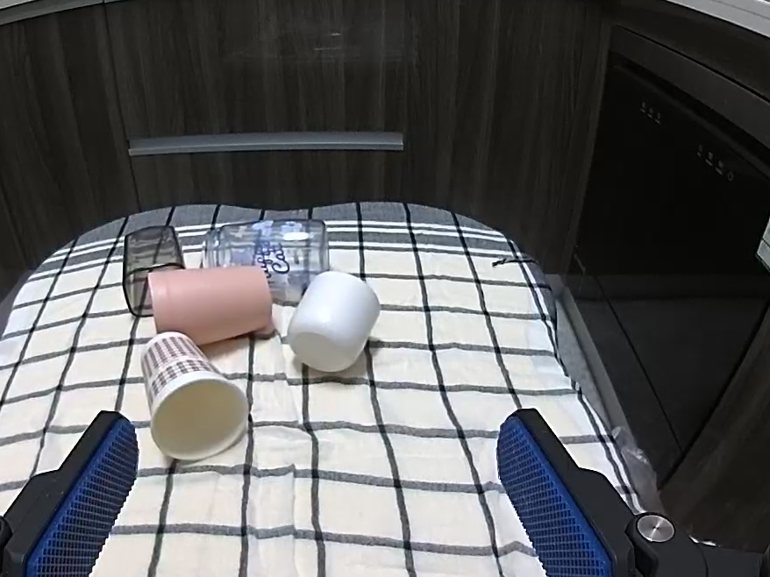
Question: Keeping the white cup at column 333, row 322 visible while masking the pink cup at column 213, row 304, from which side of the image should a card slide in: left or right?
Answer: Left.

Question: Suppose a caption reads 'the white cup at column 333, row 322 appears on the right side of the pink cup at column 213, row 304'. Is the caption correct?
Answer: Yes.

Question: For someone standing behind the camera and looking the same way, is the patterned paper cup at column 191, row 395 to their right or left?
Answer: Left.

